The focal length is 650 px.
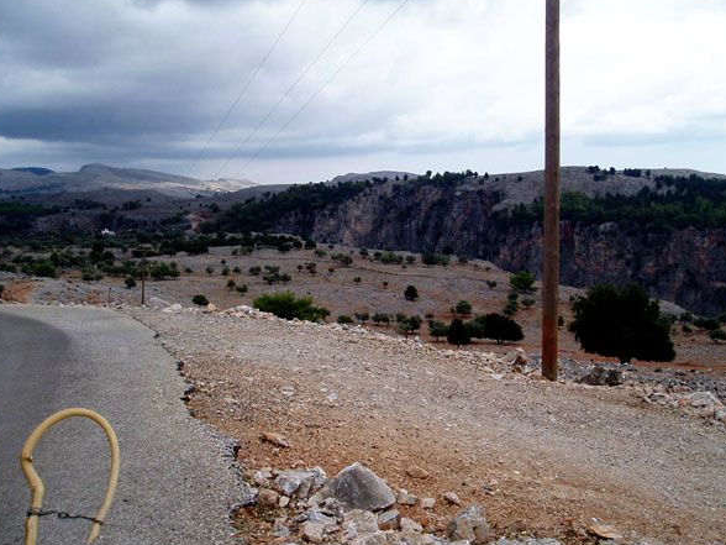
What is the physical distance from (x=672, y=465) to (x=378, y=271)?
51.7 metres

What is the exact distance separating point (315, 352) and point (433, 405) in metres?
2.98

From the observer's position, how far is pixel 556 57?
11.5 meters

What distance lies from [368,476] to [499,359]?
8.46 m

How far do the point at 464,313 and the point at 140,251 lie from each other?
31.5 m

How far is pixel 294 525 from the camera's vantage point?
15.4 feet

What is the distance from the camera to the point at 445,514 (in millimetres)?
5488

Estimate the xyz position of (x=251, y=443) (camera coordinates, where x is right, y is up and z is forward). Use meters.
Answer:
(-1.10, -1.68, 6.31)

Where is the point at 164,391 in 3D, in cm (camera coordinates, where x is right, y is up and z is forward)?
(-248, -149, 805)

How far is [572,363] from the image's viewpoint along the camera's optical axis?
25.1 metres

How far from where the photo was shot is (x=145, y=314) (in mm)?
15534

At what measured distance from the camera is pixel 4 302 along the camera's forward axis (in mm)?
23388

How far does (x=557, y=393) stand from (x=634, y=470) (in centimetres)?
280

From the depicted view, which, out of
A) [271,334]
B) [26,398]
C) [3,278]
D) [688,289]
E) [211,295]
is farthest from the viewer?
[688,289]

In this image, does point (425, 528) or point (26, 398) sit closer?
point (425, 528)

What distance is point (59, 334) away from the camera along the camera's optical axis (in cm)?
1344

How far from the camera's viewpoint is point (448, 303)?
49401 millimetres

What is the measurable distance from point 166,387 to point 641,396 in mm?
7472

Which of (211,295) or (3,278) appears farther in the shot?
(211,295)

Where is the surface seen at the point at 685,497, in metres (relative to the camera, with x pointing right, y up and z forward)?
(3.49, -2.43, 6.97)

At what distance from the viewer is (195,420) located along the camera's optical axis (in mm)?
6830

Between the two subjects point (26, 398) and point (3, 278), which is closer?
point (26, 398)

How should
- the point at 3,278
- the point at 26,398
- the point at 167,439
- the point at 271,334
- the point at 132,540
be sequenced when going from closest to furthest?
the point at 132,540, the point at 167,439, the point at 26,398, the point at 271,334, the point at 3,278
